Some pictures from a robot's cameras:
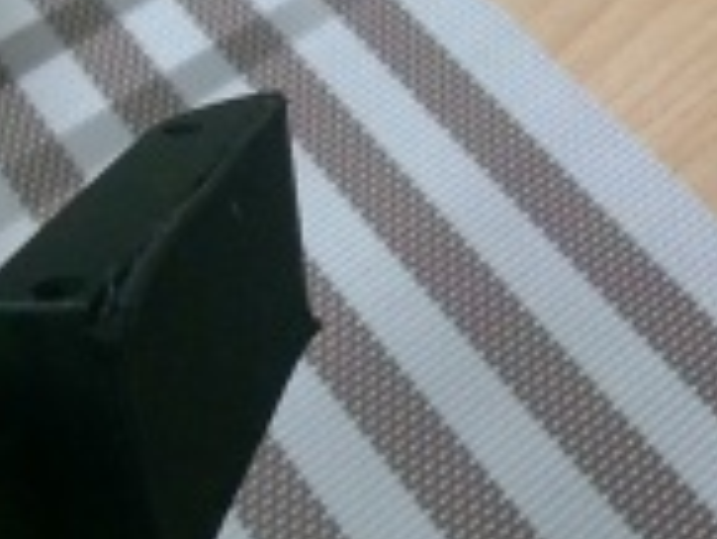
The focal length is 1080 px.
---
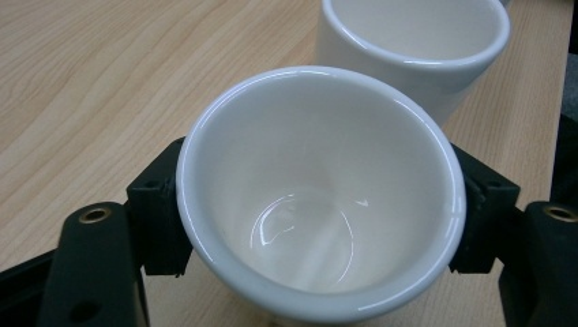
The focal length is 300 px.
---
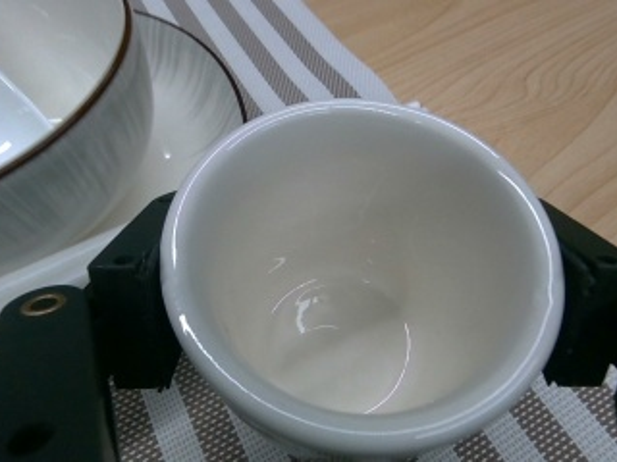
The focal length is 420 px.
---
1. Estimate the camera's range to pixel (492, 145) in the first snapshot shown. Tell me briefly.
19.9 centimetres from the camera.
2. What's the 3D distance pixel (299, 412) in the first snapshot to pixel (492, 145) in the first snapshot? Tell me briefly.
Roughly 5.9 centimetres in a straight line.
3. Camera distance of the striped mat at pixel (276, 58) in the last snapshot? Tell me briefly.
I'd estimate 22.3 centimetres.
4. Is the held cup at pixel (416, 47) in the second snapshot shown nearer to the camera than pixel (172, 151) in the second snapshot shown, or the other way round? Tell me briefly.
Pixel (172, 151) in the second snapshot shown is in front.
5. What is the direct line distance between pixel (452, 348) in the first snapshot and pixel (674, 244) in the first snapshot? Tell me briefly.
About 4.3 centimetres, straight-line.
